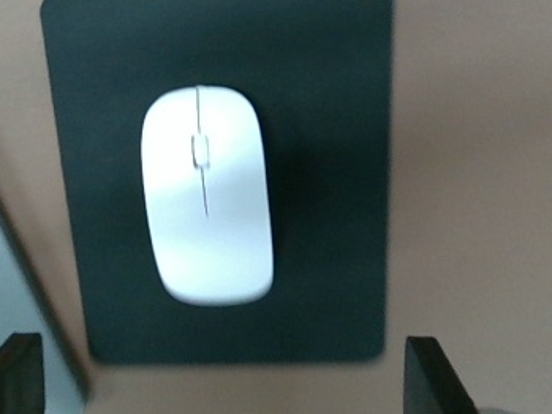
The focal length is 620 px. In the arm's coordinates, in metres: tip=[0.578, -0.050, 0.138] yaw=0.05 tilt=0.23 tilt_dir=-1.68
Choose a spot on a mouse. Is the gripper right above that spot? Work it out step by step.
Mouse: pixel (207, 195)
Where the gripper would land: (251, 165)
Gap right in the picture ≈ -0.021 m
Gap up in the picture ≈ -0.013 m
Picture right, in the arm's axes = (cos(yaw), sin(yaw)) = (cos(0.05), sin(0.05)) = (0.999, 0.050)
Picture up, in the arm's axes = (-sin(yaw), cos(yaw)) = (-0.050, 0.999)
Move = gap right × picture right + gap up × picture up = -0.021 × (0.999, 0.050) + (-0.013) × (-0.050, 0.999) = (-0.020, -0.014) m
New position = tip + move = (0.578, -0.050) + (-0.020, -0.014) = (0.558, -0.064) m
Length of the move = √((-0.020)² + (-0.014)²) = 0.024 m
Lined up (within 0.02 m)? 0.024 ≥ 0.02, so no
